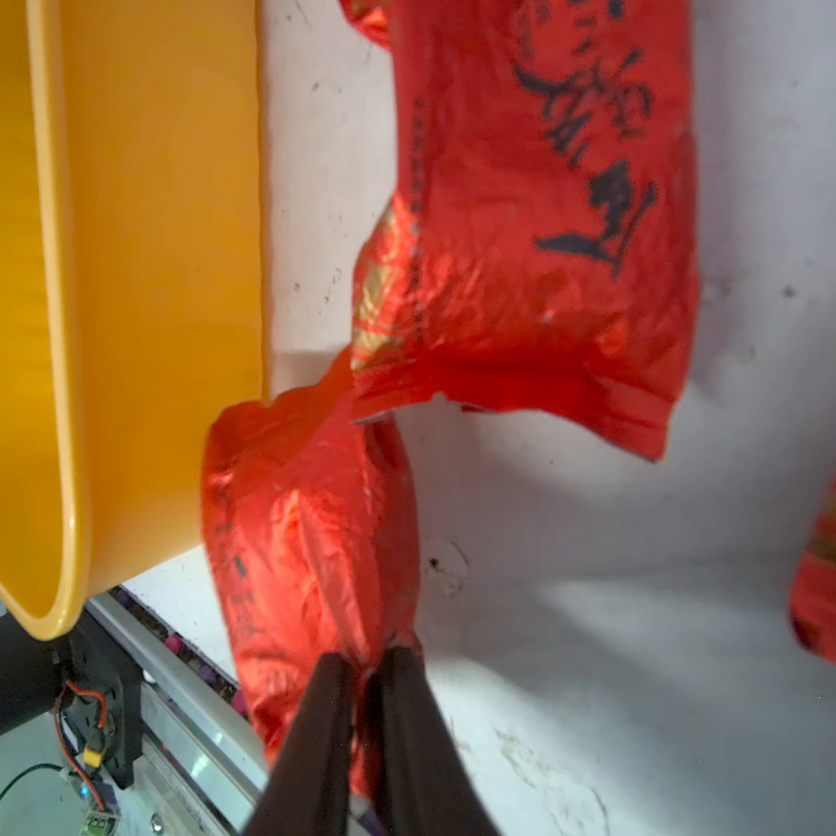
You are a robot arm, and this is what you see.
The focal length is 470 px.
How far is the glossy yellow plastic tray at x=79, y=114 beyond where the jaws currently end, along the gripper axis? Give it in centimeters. About 4.6 centimeters
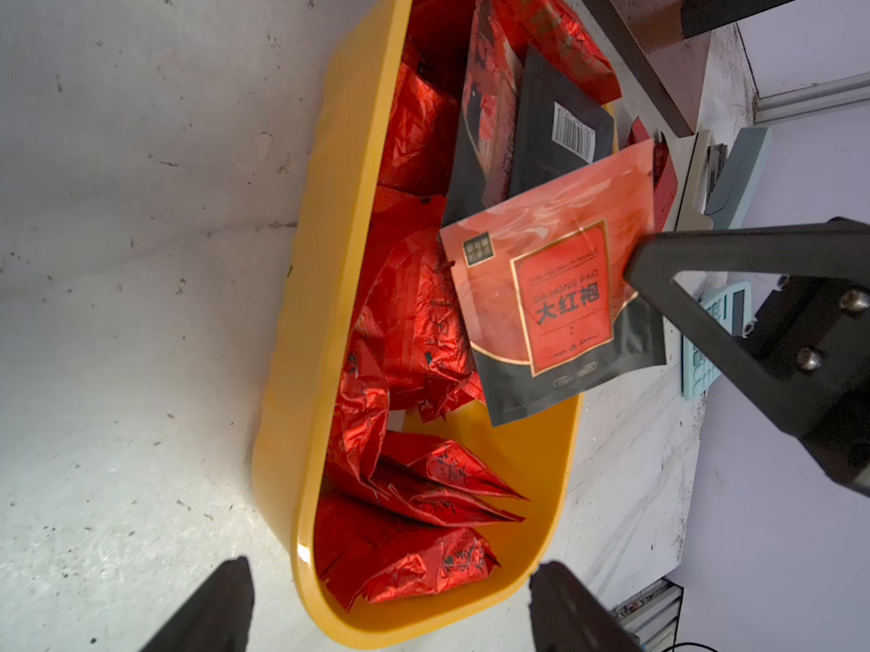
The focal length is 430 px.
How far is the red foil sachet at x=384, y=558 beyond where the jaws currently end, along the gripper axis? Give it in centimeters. About 4.4 centimeters
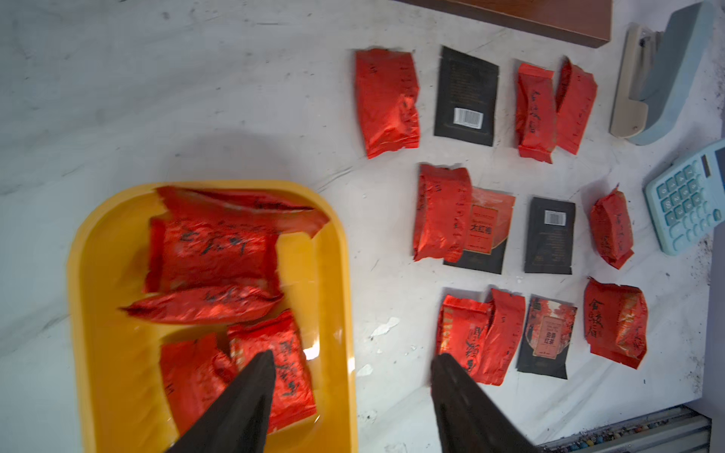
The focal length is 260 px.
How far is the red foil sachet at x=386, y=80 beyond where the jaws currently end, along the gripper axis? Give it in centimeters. About 19.6 centimeters
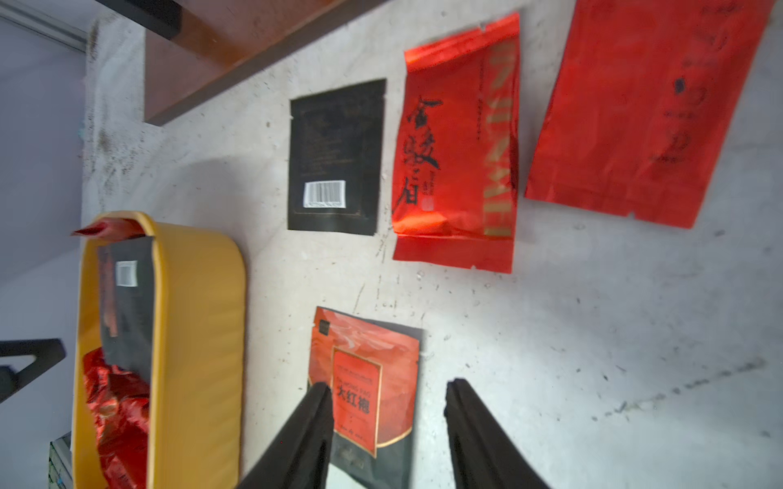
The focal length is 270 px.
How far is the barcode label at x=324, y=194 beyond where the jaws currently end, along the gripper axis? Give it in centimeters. About 11.2 centimeters
